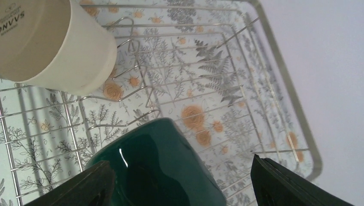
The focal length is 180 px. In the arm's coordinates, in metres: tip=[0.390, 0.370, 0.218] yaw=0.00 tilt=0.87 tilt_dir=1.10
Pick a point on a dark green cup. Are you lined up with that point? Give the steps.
Dark green cup: pixel (158, 167)
Where the gripper would land if lowered vertically: (161, 168)
Error right in the picture ≈ -0.002 m
Error up in the picture ≈ 0.000 m
Picture right, in the arm's axes = (cos(yaw), sin(yaw)) = (cos(0.00), sin(0.00)) = (1.000, 0.000)
Picture up, in the arm's axes = (-sin(yaw), cos(yaw)) = (0.000, 1.000)
Move = error right · picture right + error up · picture up = -0.002 · (1.000, 0.000) + 0.000 · (0.000, 1.000) = (-0.002, 0.000) m
New position = tip + move = (0.390, 0.370) + (-0.002, 0.000) = (0.388, 0.370) m
Length of the move = √((-0.002)² + 0.000²) = 0.002 m
Lined up (within 0.02 m)? 0.002 < 0.02, so yes
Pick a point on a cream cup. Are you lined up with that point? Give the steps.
Cream cup: pixel (51, 47)
Where the gripper would land if lowered vertically: (161, 168)
Error right in the picture ≈ -0.085 m
Error up in the picture ≈ 0.089 m
Picture right, in the arm's axes = (cos(yaw), sin(yaw)) = (cos(0.00), sin(0.00)) = (1.000, 0.000)
Picture up, in the arm's axes = (-sin(yaw), cos(yaw)) = (0.000, 1.000)
Move = error right · picture right + error up · picture up = -0.085 · (1.000, 0.000) + 0.089 · (0.000, 1.000) = (-0.085, 0.089) m
New position = tip + move = (0.390, 0.370) + (-0.085, 0.089) = (0.305, 0.459) m
Length of the move = √((-0.085)² + 0.089²) = 0.123 m
Lined up (within 0.02 m)? 0.123 ≥ 0.02, so no
